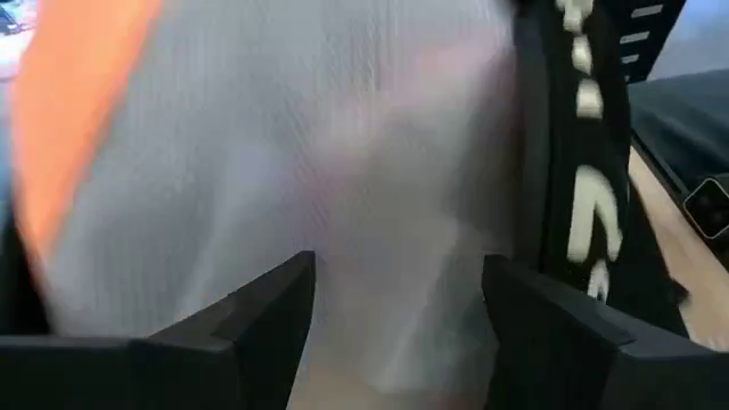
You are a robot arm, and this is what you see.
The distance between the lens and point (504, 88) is 0.111 meters.
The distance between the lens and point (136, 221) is 0.121 meters.
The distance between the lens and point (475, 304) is 0.111 meters.
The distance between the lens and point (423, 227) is 0.114 meters.
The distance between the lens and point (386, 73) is 0.111 meters.
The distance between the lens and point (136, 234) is 0.122 meters.
